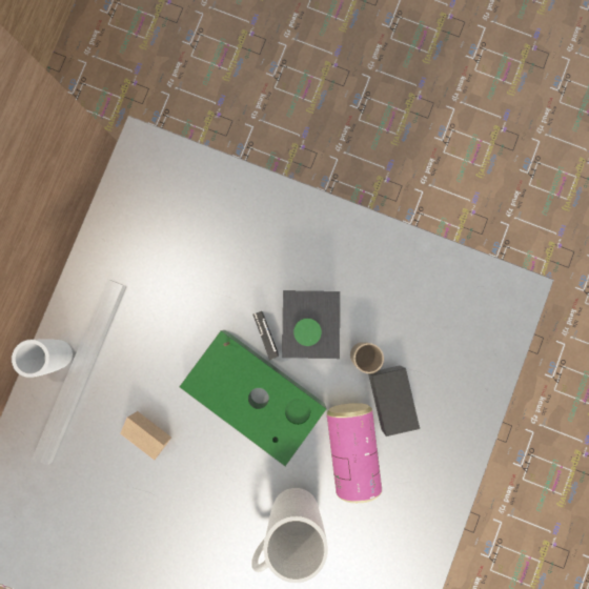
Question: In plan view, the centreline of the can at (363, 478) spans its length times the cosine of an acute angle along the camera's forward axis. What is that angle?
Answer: 7 deg.

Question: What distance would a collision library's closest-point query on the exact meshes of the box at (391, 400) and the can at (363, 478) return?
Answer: 1.0 cm.

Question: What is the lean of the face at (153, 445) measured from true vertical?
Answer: 48 deg.

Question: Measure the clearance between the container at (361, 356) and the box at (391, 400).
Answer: 0.7 cm.

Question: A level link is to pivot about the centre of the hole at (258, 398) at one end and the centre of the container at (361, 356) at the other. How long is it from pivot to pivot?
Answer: 16.6 cm.

